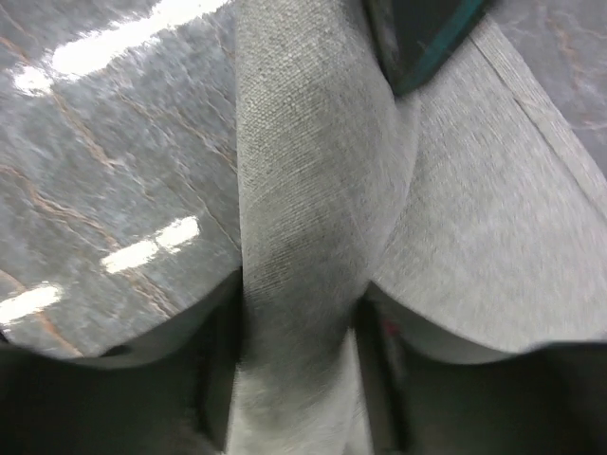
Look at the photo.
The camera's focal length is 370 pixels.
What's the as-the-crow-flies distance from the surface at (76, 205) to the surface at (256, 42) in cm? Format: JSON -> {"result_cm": 9}
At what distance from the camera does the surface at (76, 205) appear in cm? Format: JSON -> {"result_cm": 14}
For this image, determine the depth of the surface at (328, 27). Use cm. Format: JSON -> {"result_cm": 10}
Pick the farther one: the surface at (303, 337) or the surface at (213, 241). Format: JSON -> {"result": "surface at (213, 241)"}
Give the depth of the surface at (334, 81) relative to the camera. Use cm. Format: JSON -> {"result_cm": 10}
